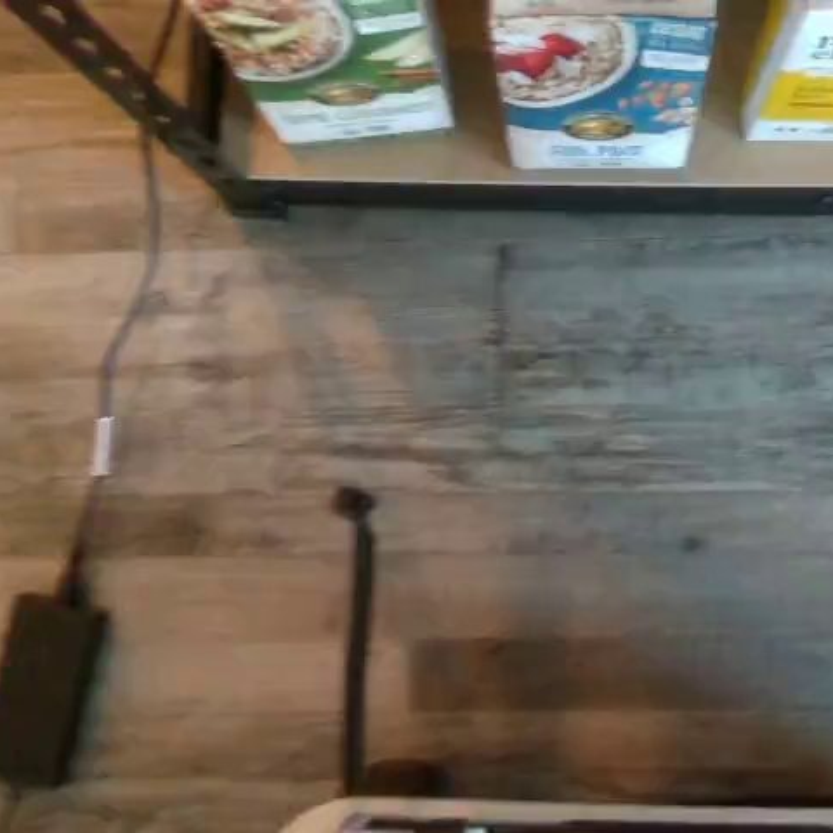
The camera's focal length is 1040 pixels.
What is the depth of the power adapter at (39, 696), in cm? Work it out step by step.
True size ≈ 14.7 cm
Endpoints: (16, 787), (65, 601)
Size in pixels = √((65 - 16)² + (787 - 601)²) = 192 px
Depth = focal length × true size / size in pixels = 1040 × 14.7 / 192 = 79.6 cm
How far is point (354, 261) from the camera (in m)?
0.852
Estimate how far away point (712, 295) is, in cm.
83.5
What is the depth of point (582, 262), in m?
0.842
